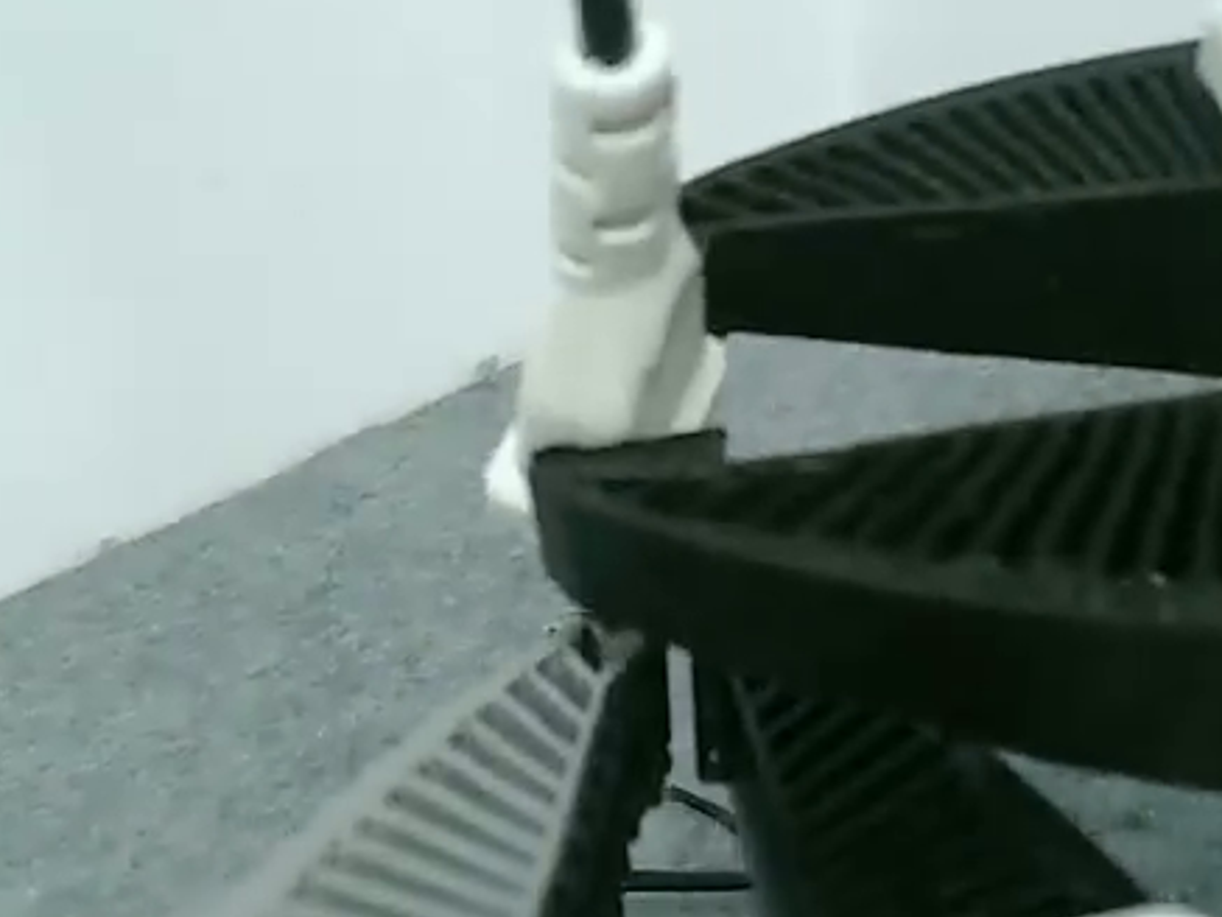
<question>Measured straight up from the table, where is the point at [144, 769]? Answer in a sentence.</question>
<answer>Its height is 0.0 inches.</answer>
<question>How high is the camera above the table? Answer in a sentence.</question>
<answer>It's 10.5 inches up.</answer>
